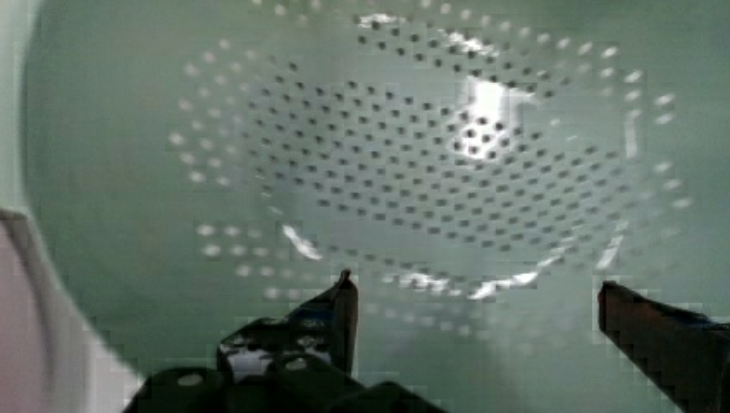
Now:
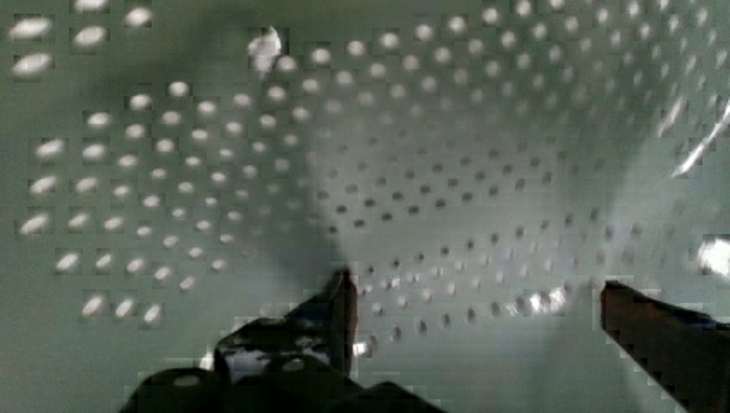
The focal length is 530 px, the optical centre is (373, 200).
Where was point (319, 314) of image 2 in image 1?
on the gripper
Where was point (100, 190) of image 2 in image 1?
out of view
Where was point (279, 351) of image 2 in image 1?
on the gripper
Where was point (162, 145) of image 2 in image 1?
out of view
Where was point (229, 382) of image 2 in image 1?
on the gripper
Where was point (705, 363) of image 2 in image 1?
on the gripper
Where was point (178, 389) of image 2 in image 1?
on the gripper
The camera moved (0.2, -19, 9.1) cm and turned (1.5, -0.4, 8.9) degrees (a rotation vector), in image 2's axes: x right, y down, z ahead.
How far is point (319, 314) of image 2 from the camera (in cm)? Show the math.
In image 1: it moves with the camera, so can't triangulate
Depth ≈ 12.9 cm
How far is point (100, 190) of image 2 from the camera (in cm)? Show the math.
In image 1: out of view, so can't triangulate
Depth ≈ 15.2 cm
